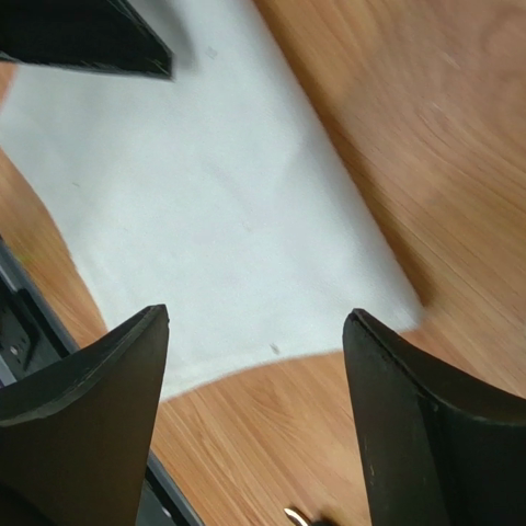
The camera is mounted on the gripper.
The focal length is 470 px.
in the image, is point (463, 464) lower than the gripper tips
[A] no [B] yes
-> [B]
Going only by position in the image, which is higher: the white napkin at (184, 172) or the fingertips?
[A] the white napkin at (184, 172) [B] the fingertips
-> [A]
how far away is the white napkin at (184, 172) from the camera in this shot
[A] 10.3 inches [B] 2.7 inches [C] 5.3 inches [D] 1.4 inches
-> [A]
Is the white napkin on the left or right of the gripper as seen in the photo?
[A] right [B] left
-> [B]
